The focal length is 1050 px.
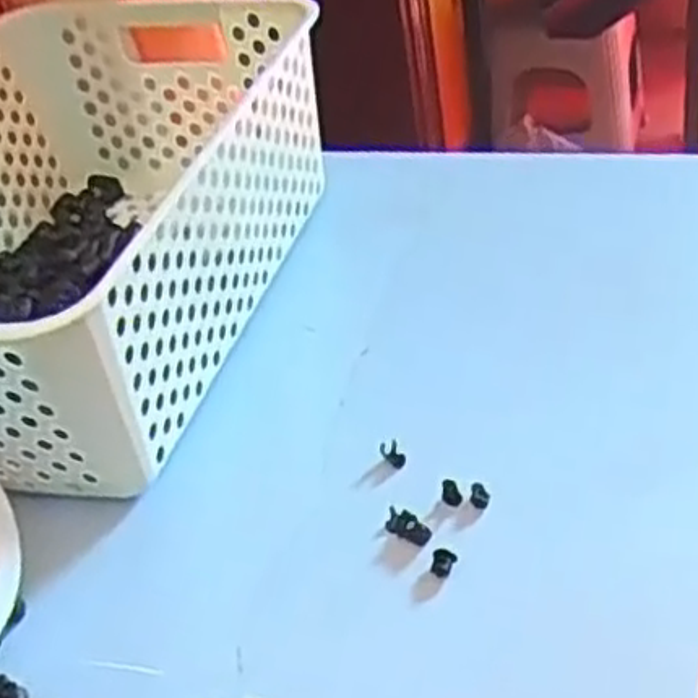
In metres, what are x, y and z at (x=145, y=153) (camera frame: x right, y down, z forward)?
(-0.127, -0.123, 0.686)

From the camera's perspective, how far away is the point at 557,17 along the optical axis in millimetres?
1627

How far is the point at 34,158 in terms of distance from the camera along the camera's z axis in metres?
0.665

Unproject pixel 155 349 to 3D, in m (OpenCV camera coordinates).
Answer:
(-0.083, 0.001, 0.464)

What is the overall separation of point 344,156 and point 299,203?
7.7 centimetres

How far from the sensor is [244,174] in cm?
52.8

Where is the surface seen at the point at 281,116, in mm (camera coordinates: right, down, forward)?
(-34, -122, 564)

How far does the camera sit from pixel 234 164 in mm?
515

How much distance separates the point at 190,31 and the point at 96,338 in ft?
0.936

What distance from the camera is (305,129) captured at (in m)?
0.601

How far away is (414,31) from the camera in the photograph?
1711 mm

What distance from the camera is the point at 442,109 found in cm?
183.0

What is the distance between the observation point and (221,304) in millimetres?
523

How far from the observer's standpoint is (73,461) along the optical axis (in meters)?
0.462
